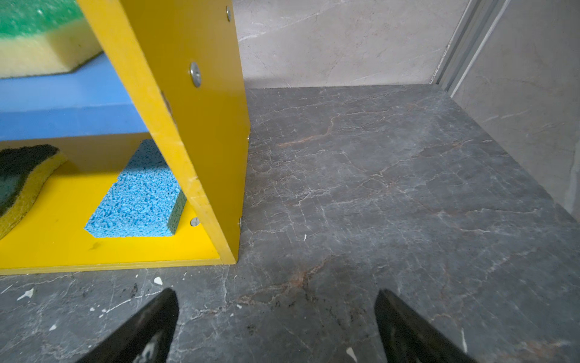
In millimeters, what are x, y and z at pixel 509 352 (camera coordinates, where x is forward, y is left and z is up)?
(138, -158, -107)

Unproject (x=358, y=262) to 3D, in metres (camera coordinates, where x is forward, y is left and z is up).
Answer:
(0.179, -0.072, -0.067)

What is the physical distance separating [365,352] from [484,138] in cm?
31.1

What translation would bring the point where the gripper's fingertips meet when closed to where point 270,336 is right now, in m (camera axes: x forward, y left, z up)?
(0.055, 0.003, -0.056)

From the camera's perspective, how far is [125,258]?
7.09 inches

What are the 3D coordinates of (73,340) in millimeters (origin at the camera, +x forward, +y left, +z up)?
(152, 153, -111)

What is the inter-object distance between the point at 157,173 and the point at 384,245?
24.1 cm

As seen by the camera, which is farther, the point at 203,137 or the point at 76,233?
the point at 76,233

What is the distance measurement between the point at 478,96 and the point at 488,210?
266mm

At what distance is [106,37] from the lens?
0.060 meters

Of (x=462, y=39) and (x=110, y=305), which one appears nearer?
(x=110, y=305)

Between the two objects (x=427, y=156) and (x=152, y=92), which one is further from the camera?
(x=427, y=156)

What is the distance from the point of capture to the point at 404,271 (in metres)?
0.173

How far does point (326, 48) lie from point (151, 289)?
0.433 meters

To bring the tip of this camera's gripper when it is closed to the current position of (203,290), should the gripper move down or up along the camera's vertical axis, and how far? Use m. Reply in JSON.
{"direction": "down", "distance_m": 0.035}

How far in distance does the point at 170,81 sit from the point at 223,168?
0.078m

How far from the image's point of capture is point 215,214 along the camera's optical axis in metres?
0.129

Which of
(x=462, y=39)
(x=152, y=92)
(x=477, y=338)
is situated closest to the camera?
(x=152, y=92)

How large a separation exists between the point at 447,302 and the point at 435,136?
21.5 cm

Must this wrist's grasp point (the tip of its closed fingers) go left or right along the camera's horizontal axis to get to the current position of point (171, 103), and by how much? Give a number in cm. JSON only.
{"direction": "left", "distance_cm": 4.0}

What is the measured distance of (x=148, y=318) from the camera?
0.073 m

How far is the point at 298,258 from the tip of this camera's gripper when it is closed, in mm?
93

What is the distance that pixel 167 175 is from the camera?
0.718 ft

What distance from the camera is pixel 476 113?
1.183ft

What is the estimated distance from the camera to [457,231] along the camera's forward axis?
194 millimetres

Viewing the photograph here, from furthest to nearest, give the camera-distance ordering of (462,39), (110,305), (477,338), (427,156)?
(462,39) → (427,156) → (110,305) → (477,338)

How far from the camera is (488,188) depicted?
22.4cm
